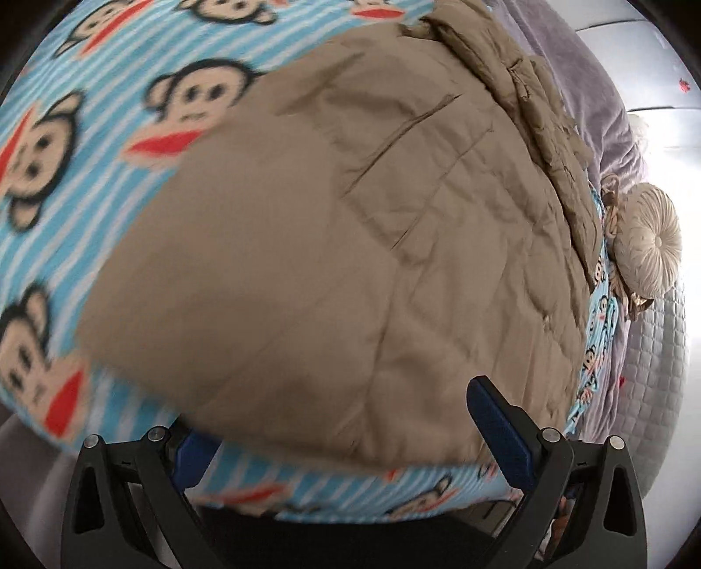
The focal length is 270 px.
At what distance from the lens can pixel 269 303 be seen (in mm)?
85

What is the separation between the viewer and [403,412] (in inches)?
4.54

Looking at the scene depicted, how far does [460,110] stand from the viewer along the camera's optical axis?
0.468 ft

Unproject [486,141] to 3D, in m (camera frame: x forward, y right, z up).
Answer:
(0.156, 0.098, 0.115)

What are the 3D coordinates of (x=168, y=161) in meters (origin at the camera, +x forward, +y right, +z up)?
(0.091, -0.084, 0.062)

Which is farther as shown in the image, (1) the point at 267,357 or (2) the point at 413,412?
(2) the point at 413,412

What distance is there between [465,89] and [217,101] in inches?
7.02

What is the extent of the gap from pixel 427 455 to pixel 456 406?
0.03m

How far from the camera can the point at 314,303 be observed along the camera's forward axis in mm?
95

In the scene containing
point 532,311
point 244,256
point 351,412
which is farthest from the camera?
point 532,311

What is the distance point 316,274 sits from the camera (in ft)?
0.32

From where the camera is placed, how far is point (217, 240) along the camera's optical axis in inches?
3.04

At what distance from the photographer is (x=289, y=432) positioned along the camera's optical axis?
0.09 m

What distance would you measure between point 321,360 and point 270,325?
2.3cm

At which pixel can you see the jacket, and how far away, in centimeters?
(351, 245), 10.9 centimeters

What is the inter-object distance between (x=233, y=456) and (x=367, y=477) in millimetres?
80

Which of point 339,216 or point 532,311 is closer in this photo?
point 339,216

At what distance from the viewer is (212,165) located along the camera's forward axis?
78 mm

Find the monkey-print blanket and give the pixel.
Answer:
(66,145)
